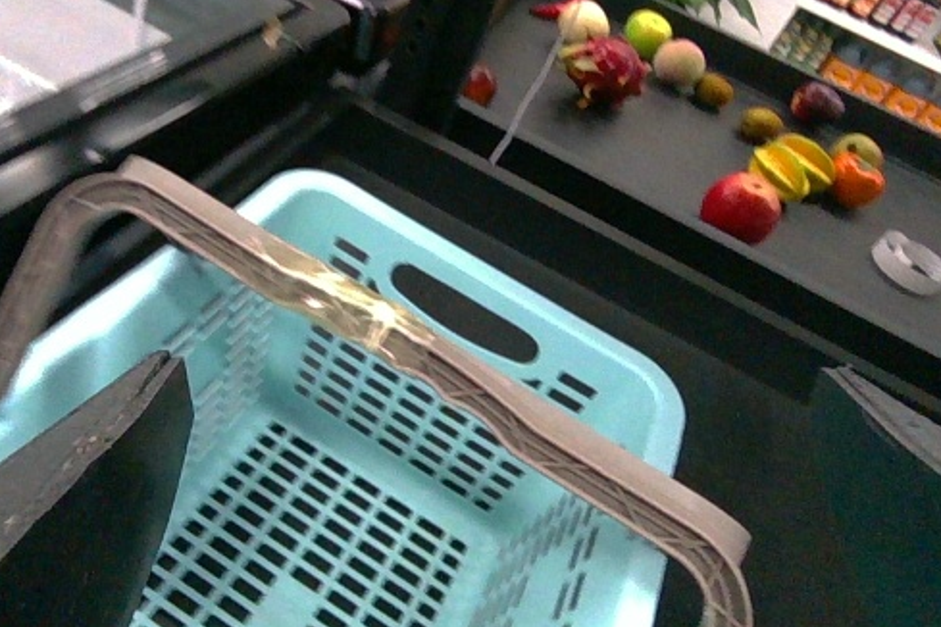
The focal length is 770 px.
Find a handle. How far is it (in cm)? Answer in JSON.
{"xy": [534, 429], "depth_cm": 24.7}
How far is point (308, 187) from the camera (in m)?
0.497
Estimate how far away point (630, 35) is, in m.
1.405
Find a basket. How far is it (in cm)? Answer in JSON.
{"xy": [362, 541], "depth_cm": 54.3}
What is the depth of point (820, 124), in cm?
143.9
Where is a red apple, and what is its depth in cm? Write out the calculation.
Location: (743, 202)
Opposite edges: (712, 189), (777, 221)
Size in the image = √((777 − 712)² + (221 − 189)²) = 72 px
Physical size ≈ 9.3 cm
Distance from the camera = focal length × physical size / size in the image = 770 × 9.3 / 72 = 99.5 cm
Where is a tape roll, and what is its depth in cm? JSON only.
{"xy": [915, 270], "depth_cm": 112.0}
